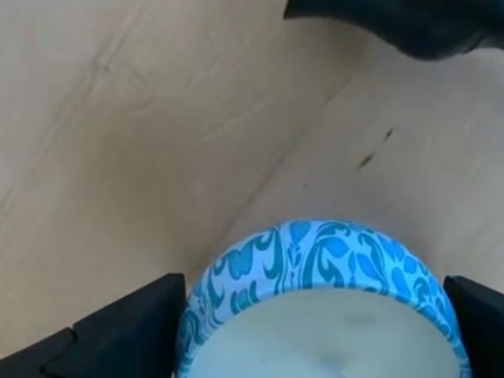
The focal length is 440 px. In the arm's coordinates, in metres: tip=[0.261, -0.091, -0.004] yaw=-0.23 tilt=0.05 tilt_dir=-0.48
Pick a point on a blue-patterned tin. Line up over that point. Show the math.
Blue-patterned tin: pixel (323, 343)
Going straight down, the gripper lands at: (312, 293)
Offset right in the picture ≈ 0.000 m
Offset up in the picture ≈ -0.002 m
Picture right, in the arm's axes = (cos(yaw), sin(yaw)) = (cos(-0.23), sin(-0.23)) = (0.974, -0.228)
Picture up, in the arm's axes = (-sin(yaw), cos(yaw)) = (0.228, 0.974)
Move = offset right · picture right + offset up · picture up = 0.000 · (0.974, -0.228) + (-0.002) · (0.228, 0.974) = (0.000, -0.002) m
Target = tip + move = (0.261, -0.091) + (0.000, -0.002) = (0.261, -0.093) m
Distance to move = √(0.000² + (-0.002)²) = 0.002 m
Already lined up (within 0.02 m)? 0.002 < 0.02, so yes
